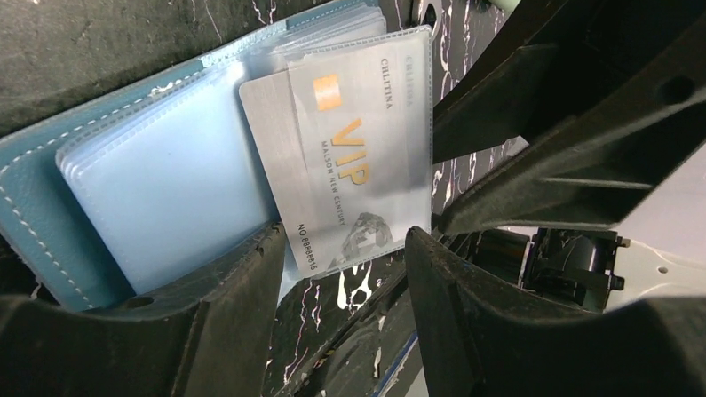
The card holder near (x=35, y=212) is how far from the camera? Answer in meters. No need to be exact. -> Approx. 0.07 meters.
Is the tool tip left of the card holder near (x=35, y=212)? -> No.
